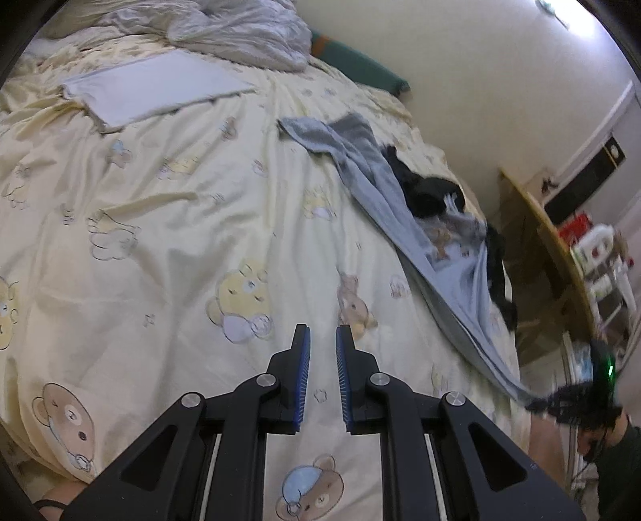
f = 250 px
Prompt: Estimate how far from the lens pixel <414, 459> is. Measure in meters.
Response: 0.043

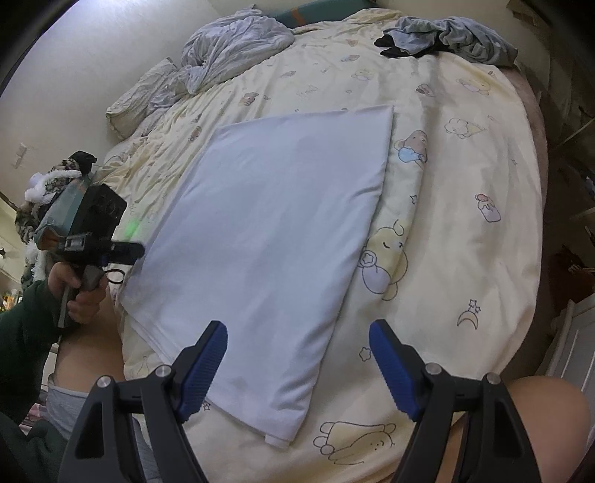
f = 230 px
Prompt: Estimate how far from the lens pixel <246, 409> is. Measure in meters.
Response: 0.143

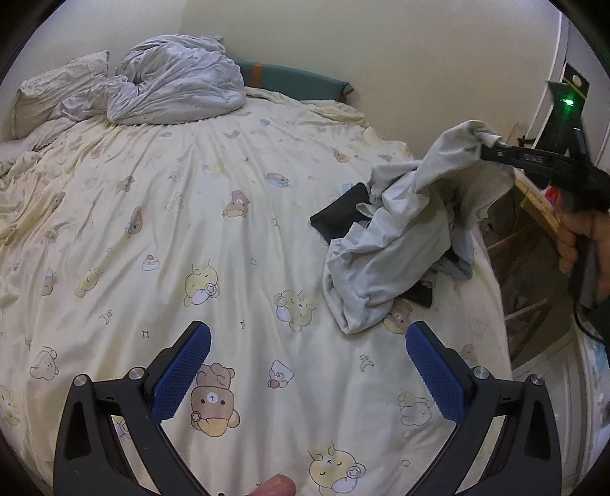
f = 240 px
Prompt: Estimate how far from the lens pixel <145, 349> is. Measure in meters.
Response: 0.182

